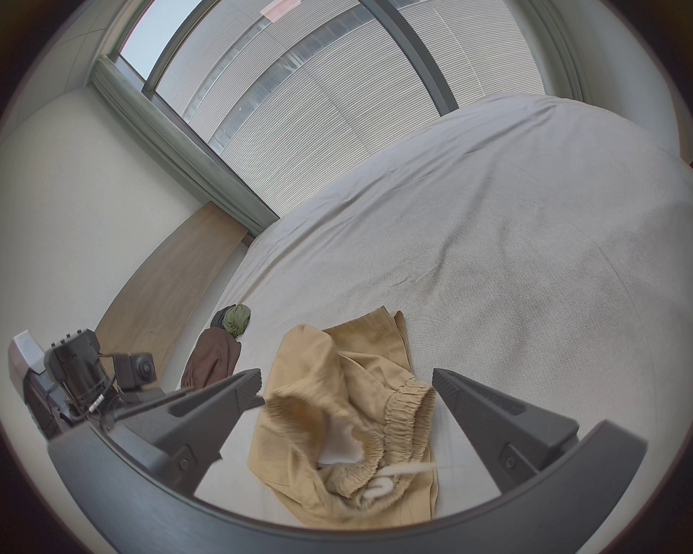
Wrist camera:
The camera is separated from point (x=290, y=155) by 1067 mm.
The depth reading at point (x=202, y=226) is 1066 mm.
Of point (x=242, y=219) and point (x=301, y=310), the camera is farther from point (x=242, y=219).
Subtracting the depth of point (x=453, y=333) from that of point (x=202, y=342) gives 335 mm.
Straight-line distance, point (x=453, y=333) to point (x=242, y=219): 1507 mm.
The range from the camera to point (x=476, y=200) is 263 mm.
